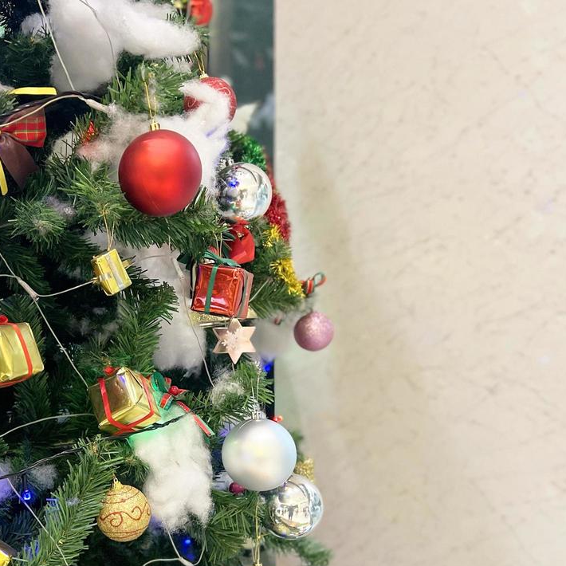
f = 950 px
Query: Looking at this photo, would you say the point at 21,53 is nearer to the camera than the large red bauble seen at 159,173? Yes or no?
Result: no
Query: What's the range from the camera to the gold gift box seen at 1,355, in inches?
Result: 26.9 inches
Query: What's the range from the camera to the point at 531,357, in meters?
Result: 1.048 meters
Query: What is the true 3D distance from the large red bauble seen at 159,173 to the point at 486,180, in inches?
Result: 20.1 inches
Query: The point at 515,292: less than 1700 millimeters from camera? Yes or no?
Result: yes
